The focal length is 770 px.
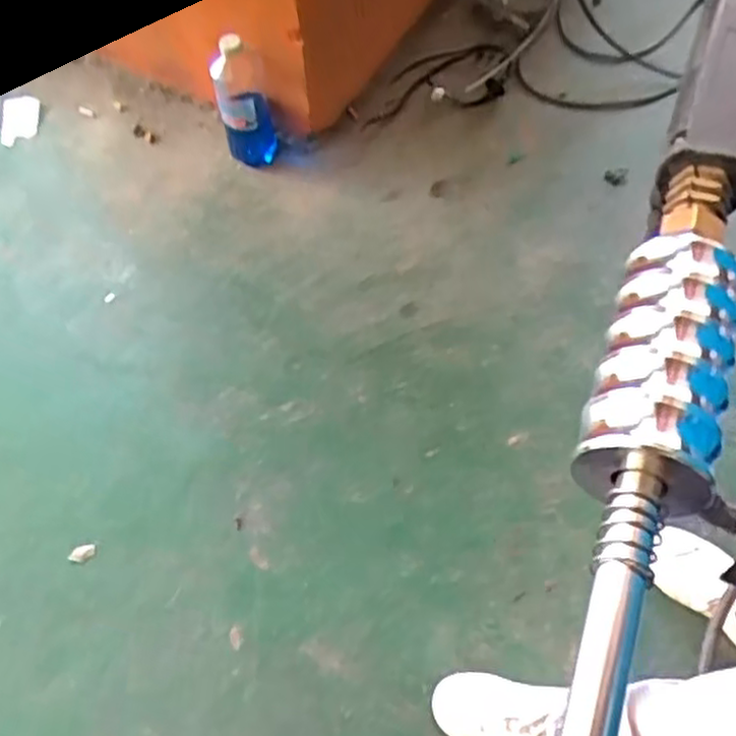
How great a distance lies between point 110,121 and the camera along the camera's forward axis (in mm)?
1508

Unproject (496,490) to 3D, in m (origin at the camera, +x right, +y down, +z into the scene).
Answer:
(0.219, 0.208, 1.305)

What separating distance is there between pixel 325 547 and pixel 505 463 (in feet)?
1.131

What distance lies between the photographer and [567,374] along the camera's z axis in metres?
1.407

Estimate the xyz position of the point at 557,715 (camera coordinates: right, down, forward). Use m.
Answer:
(0.261, 0.478, 1.055)

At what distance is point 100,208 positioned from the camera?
1.429m

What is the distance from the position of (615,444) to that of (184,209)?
1.331 metres

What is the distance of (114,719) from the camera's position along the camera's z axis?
3.615ft

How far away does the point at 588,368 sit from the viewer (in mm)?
1414

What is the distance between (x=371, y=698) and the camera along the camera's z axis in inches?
45.65

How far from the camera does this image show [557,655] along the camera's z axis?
46.60 inches

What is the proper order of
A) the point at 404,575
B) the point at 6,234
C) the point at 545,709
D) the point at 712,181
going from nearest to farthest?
the point at 712,181 < the point at 545,709 < the point at 404,575 < the point at 6,234

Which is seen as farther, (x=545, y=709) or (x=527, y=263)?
(x=527, y=263)

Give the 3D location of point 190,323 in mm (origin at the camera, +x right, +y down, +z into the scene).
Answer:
(-344, -86, 1488)

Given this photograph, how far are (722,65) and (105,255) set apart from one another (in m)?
1.233

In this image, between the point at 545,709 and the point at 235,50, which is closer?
the point at 545,709

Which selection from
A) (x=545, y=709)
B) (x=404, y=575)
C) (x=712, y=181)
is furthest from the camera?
(x=404, y=575)

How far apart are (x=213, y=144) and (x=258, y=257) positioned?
0.242 meters

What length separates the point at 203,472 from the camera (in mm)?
1267

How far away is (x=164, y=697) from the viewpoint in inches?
44.55

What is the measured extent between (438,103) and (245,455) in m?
0.785

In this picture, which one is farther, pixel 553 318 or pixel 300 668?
pixel 553 318

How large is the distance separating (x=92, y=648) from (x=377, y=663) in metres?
0.431
